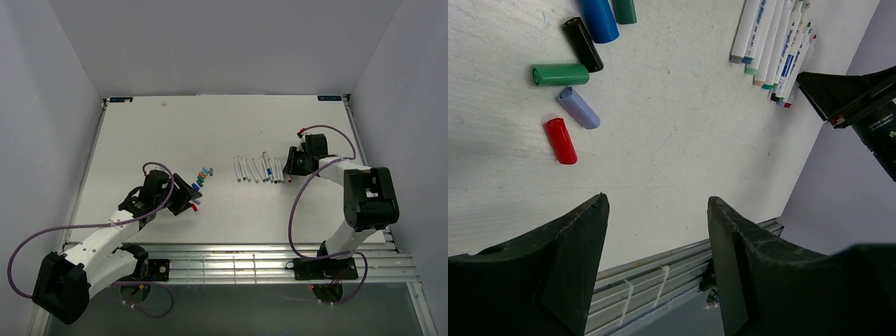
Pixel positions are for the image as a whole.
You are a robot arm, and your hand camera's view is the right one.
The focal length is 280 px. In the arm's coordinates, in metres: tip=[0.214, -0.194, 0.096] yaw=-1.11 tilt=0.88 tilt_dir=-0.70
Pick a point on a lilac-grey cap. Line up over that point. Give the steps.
Lilac-grey cap: pixel (579, 106)
Spot straight below the gripper: (579, 155)
Error right in the picture ≈ 0.004 m
Error up in the picture ≈ 0.036 m
Picture right, in the arm's axes = (cos(yaw), sin(yaw)) = (cos(-1.11), sin(-1.11)) = (0.445, -0.896)
Picture up, in the arm's axes = (-sin(yaw), cos(yaw)) = (0.896, 0.445)
Move = error right × picture right + error up × picture up = 0.004 × (0.445, -0.896) + 0.036 × (0.896, 0.445) = (0.034, 0.012) m
New position = tip + move = (0.214, -0.194) + (0.034, 0.012) = (0.248, -0.182) m
Length of the move = √(0.034² + 0.012²) = 0.036 m
Lined up before moving (within 0.02 m)? 0.036 ≥ 0.02, so no
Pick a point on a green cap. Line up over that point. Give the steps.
Green cap: pixel (561, 74)
Spot straight below the gripper: (579, 155)
Error right in the picture ≈ -0.003 m
Error up in the picture ≈ 0.056 m
Picture right, in the arm's axes = (cos(yaw), sin(yaw)) = (cos(-1.11), sin(-1.11)) = (0.445, -0.896)
Picture up, in the arm's axes = (-sin(yaw), cos(yaw)) = (0.896, 0.445)
Move = error right × picture right + error up × picture up = -0.003 × (0.445, -0.896) + 0.056 × (0.896, 0.445) = (0.049, 0.028) m
New position = tip + move = (0.214, -0.194) + (0.049, 0.028) = (0.263, -0.166) m
Length of the move = √(0.049² + 0.028²) = 0.056 m
Lined up before moving (within 0.02 m)? 0.056 ≥ 0.02, so no
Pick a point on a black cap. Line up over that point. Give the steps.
Black cap: pixel (582, 43)
Spot straight below the gripper: (579, 155)
Error right in the picture ≈ 0.014 m
Error up in the picture ≈ 0.071 m
Picture right, in the arm's axes = (cos(yaw), sin(yaw)) = (cos(-1.11), sin(-1.11)) = (0.445, -0.896)
Picture up, in the arm's axes = (-sin(yaw), cos(yaw)) = (0.896, 0.445)
Move = error right × picture right + error up × picture up = 0.014 × (0.445, -0.896) + 0.071 × (0.896, 0.445) = (0.070, 0.019) m
New position = tip + move = (0.214, -0.194) + (0.070, 0.019) = (0.284, -0.175) m
Length of the move = √(0.070² + 0.019²) = 0.073 m
Lined up before moving (within 0.02 m)? 0.073 ≥ 0.02, so no
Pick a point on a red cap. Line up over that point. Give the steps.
Red cap: pixel (561, 140)
Spot straight below the gripper: (579, 155)
Error right in the picture ≈ -0.011 m
Error up in the picture ≈ 0.017 m
Picture right, in the arm's axes = (cos(yaw), sin(yaw)) = (cos(-1.11), sin(-1.11)) = (0.445, -0.896)
Picture up, in the arm's axes = (-sin(yaw), cos(yaw)) = (0.896, 0.445)
Move = error right × picture right + error up × picture up = -0.011 × (0.445, -0.896) + 0.017 × (0.896, 0.445) = (0.010, 0.017) m
New position = tip + move = (0.214, -0.194) + (0.010, 0.017) = (0.224, -0.177) m
Length of the move = √(0.010² + 0.017²) = 0.01972 m
Lined up before moving (within 0.02 m)? 0.01972 < 0.02, so yes
